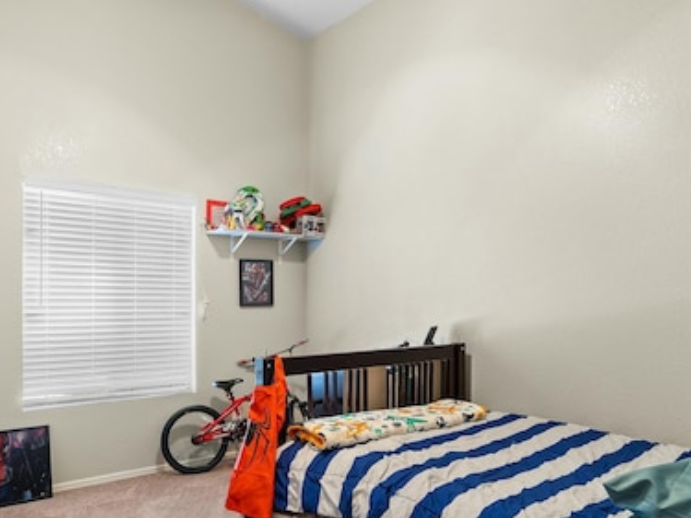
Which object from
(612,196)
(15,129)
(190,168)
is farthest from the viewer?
(190,168)

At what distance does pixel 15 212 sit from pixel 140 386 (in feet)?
4.17

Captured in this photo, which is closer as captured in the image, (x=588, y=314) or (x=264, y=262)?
(x=588, y=314)

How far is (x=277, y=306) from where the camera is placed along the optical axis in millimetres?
4258

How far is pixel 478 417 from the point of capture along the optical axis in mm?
2671

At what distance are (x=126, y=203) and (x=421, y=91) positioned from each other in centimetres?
193

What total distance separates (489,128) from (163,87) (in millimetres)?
2077

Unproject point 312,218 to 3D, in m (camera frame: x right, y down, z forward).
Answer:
(-0.24, -0.28, 4.16)

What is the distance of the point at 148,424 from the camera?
3659 mm

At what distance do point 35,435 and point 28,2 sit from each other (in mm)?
2457

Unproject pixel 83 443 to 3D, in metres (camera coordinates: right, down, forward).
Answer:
(-1.58, 1.11, 3.42)

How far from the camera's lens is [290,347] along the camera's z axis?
4205mm

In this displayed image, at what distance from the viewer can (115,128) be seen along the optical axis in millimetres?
3619

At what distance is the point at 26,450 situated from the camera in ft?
10.5

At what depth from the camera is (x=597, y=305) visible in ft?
8.76

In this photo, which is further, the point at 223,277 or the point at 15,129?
the point at 223,277

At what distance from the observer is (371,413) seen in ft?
8.29

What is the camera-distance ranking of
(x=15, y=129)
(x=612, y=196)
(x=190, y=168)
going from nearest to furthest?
(x=612, y=196), (x=15, y=129), (x=190, y=168)

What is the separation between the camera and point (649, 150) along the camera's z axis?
2538 mm

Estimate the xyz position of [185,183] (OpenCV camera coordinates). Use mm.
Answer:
(-1061, -491, 3884)

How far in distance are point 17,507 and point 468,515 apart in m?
2.64

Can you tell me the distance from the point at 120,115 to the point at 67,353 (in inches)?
58.4

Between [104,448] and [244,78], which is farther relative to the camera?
[244,78]
